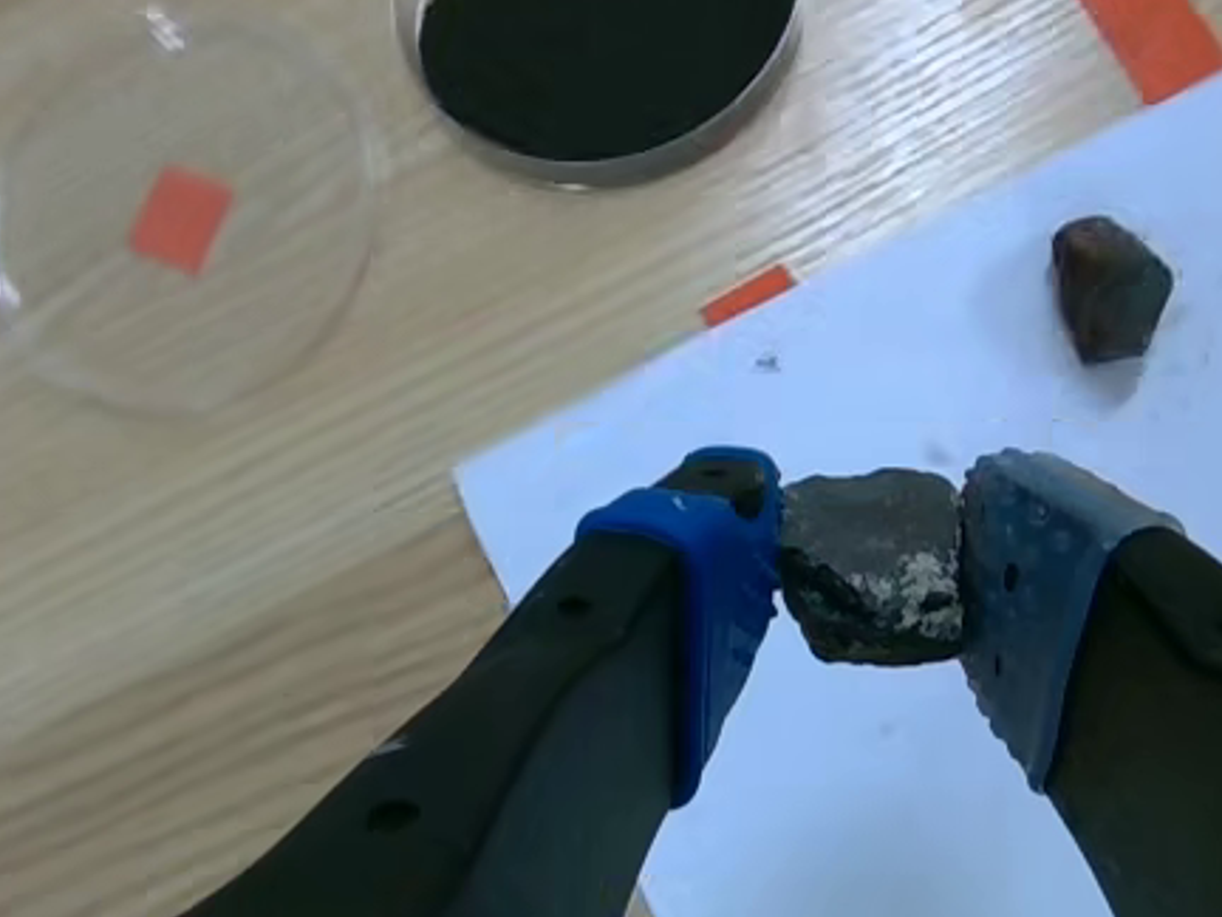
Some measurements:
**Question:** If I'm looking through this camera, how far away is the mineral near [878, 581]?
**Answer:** Somewhere near 13.3 cm.

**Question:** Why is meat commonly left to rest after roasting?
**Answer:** Resting allows the juices to redistribute, so that less liquid is lost when the meat is carved.

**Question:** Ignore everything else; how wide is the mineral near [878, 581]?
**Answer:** About 2.2 cm across.

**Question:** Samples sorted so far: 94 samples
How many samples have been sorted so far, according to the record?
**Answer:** According to the record, 94 samples have been sorted so far.

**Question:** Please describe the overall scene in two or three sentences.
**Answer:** A gripper with blue-tipped jaws holds a grey, rock-like piece above a white sheet, on which a darker, brownish piece also rests. The sheet lies on a light wood-grain surface marked with orange-red patches. A clear round dish and a round container with a black interior are also visible.

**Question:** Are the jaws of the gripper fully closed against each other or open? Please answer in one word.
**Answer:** Open

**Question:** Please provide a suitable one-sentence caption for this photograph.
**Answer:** A robotic gripper handles a rock-like piece above a white sheet on a wooden surface.

